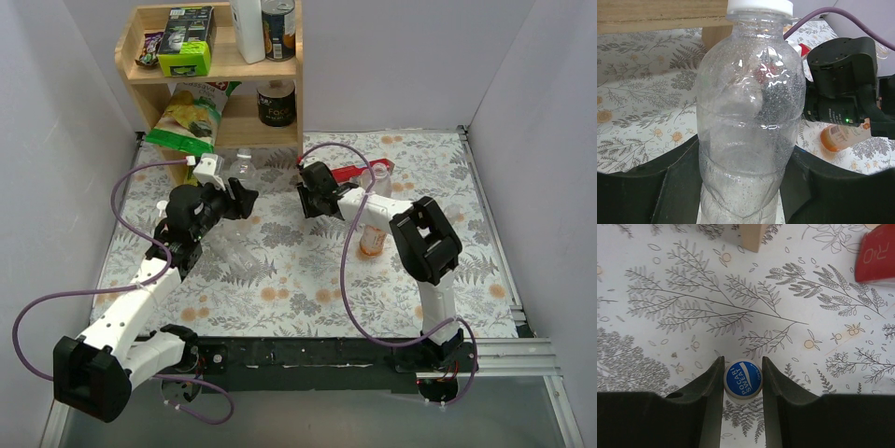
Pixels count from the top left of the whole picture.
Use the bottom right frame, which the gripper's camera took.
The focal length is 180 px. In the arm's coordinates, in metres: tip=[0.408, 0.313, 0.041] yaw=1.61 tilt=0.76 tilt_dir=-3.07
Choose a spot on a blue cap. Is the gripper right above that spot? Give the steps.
Blue cap: at (742, 380)
Where the gripper would land: (744, 361)
Offset right in the image ≈ 0.000 m
Offset up in the image ≈ -0.005 m
Image right, in the arm's axes = (cos(yaw), sin(yaw)) = (cos(1.61), sin(1.61)) = (-0.039, 0.999)
Image up, in the arm's axes = (-sin(yaw), cos(yaw)) = (-0.999, -0.039)
Move = offset right × image right + offset up × image up = 0.000 × (-0.039, 0.999) + (-0.005) × (-0.999, -0.039) = (0.005, 0.000) m
Target = tip + move = (0.408, 0.313) + (0.005, 0.000) = (0.413, 0.313) m
Length of the move = √(0.005² + 0.000²) = 0.005 m
Lined up (within 0.02 m)? 0.005 < 0.02, so yes
